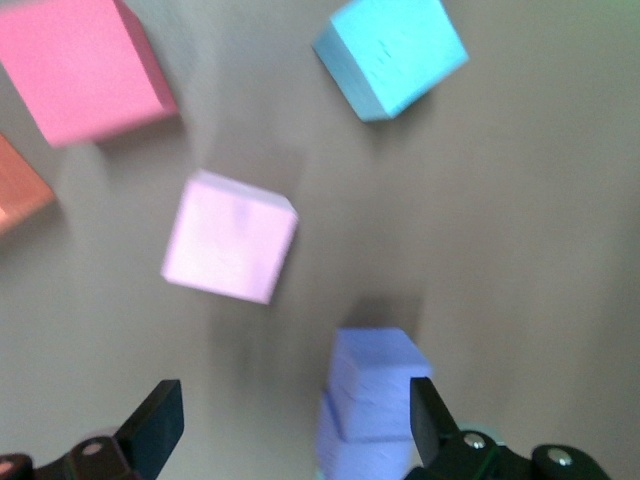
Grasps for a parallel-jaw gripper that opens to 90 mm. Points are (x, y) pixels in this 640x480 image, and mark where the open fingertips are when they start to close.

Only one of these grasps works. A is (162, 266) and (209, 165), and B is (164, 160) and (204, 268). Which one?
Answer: A

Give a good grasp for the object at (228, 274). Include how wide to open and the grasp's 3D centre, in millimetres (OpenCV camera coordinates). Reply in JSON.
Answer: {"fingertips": [[165, 213], [291, 250]], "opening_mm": 84, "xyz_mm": [-60, -6, 254]}

